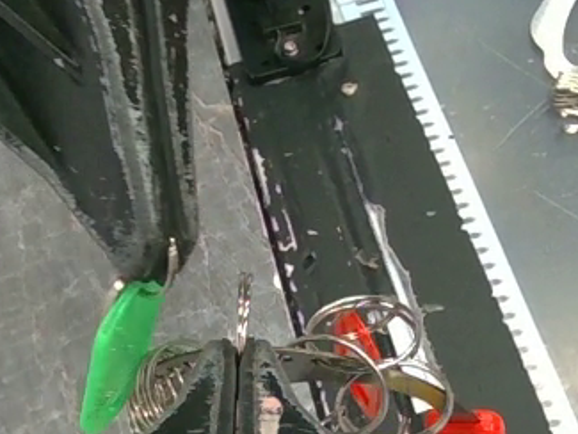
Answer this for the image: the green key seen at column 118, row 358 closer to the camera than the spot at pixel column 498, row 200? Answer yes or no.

yes

